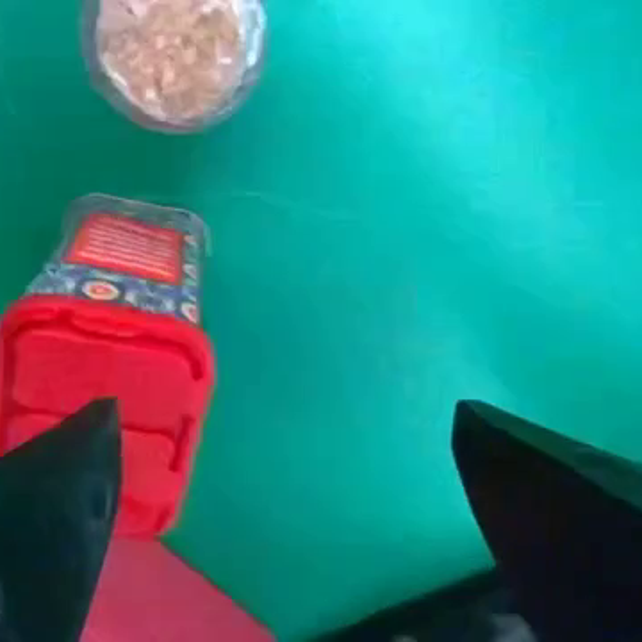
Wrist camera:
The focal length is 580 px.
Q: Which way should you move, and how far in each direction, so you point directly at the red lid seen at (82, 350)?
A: left by 4.5 cm, then up by 0.6 cm
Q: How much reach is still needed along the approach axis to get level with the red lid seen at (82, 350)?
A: about 2.0 cm
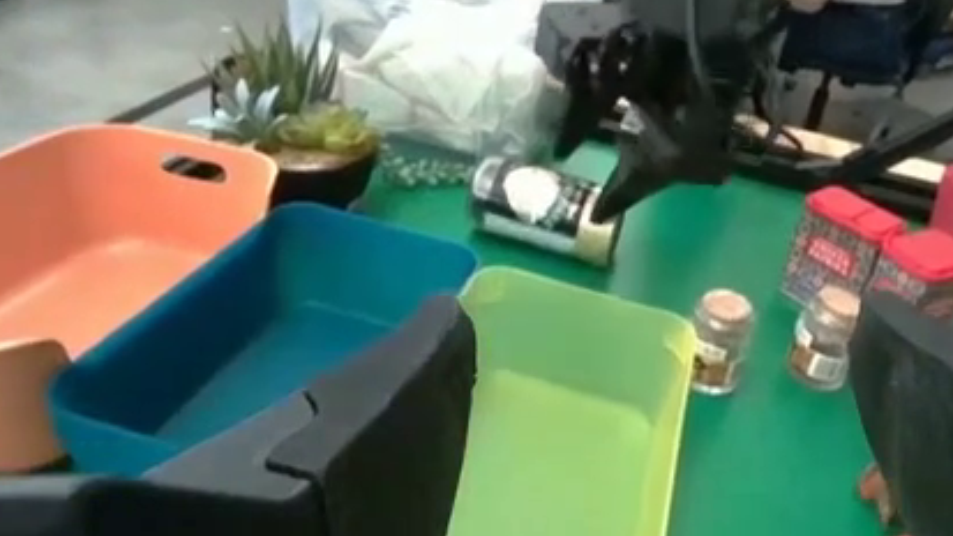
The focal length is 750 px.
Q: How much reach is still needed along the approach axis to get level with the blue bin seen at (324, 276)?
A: about 31.7 cm
